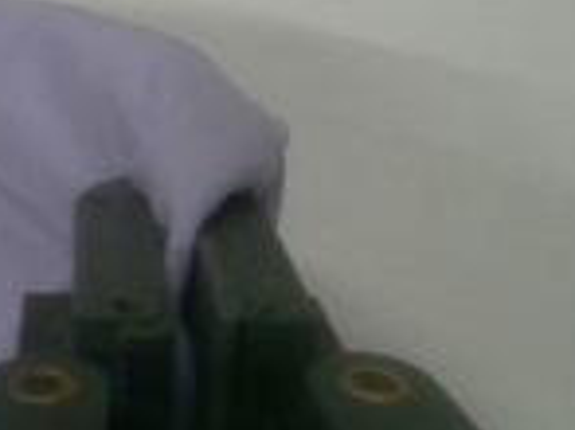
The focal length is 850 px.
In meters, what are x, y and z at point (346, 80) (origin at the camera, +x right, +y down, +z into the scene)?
(0.011, -0.027, 0.173)

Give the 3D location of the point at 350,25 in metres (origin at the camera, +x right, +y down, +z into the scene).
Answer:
(0.012, -0.038, 0.178)

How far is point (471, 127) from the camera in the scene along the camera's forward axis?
6.49 inches

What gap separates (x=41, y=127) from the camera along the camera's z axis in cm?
15.4

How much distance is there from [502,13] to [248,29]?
4.9cm

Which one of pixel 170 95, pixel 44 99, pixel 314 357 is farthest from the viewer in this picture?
pixel 44 99

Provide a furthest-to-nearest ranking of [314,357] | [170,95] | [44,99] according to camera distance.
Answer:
1. [44,99]
2. [170,95]
3. [314,357]

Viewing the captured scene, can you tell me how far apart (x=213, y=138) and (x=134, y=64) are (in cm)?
3.8

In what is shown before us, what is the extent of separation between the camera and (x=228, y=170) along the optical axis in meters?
0.10

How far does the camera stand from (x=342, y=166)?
16.7cm

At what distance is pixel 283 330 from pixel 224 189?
0.03m

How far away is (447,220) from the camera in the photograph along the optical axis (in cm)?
15.9

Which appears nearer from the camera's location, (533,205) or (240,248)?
(240,248)

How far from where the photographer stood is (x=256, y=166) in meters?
0.10

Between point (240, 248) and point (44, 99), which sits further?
point (44, 99)

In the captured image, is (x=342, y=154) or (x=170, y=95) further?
(x=342, y=154)

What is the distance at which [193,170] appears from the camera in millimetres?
102

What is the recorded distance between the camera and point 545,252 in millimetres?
154

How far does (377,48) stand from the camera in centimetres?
17.5

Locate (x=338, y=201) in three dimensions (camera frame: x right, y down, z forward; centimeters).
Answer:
(0.9, -0.3, 16.4)

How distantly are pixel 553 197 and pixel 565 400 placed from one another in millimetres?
34

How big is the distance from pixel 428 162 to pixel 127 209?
7.8 centimetres

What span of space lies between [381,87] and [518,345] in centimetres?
5.4
